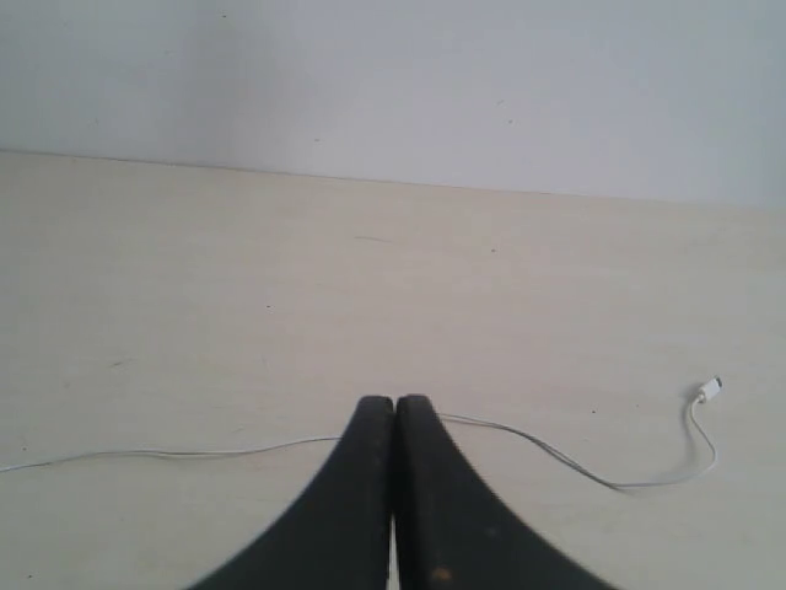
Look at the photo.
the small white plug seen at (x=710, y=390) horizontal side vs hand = right
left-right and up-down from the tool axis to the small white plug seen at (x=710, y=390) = right: 229 millimetres, then down: 159 millimetres
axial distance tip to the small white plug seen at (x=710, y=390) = 271 millimetres
